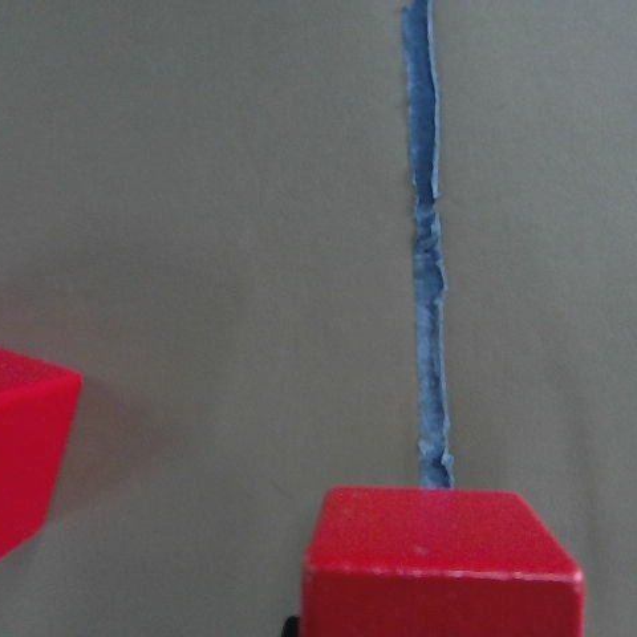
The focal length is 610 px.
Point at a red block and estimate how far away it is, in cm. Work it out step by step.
Location: (404, 563)
Edges: (305, 562), (573, 562)
Size in the image = 573 - 305 = 268 px
Actual size: about 5.0 cm
Distance from the camera = focal length * actual size / size in the image = 610 * 5.0 / 268 = 11.4 cm
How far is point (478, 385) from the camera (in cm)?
17.6
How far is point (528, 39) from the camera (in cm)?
17.3
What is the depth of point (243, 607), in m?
0.179
